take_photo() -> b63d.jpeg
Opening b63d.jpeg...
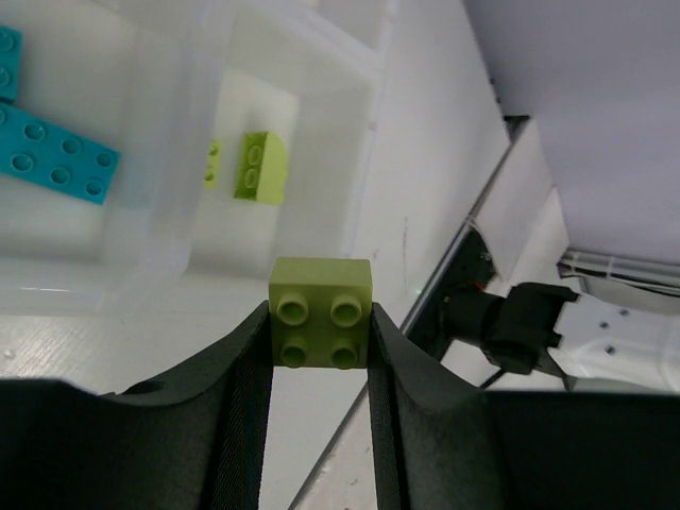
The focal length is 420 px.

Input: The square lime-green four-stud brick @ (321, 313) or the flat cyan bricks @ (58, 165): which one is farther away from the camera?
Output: flat cyan bricks
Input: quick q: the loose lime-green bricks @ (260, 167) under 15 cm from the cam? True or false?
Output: False.
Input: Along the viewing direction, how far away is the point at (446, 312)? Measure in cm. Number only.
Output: 47.5
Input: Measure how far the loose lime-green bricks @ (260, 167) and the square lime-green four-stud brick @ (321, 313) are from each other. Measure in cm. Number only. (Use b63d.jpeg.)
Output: 17.7
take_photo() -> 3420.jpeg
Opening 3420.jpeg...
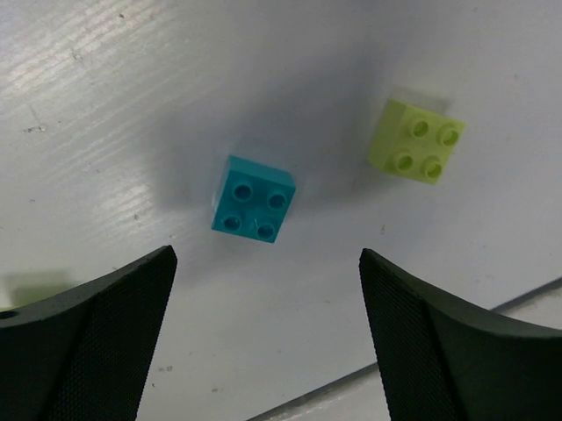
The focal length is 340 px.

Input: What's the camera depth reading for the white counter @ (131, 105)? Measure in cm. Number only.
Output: 14.6
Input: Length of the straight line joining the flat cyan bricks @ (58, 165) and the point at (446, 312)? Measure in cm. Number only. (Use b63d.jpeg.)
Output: 39.1
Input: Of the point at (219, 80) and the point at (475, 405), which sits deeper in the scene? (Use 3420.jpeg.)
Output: point at (219, 80)
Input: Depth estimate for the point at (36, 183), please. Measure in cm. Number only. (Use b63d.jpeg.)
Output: 20.7
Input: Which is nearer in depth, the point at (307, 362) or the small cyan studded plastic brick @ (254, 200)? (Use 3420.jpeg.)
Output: small cyan studded plastic brick @ (254, 200)
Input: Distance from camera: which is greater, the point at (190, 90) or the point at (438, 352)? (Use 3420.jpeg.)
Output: point at (190, 90)
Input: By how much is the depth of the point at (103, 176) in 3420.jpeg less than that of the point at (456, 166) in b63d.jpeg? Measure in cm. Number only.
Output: 31.9
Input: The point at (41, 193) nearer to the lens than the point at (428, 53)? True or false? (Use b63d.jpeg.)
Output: True.
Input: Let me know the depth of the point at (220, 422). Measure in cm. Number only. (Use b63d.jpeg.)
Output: 7.5
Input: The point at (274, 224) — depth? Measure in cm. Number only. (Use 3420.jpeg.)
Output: 16.1
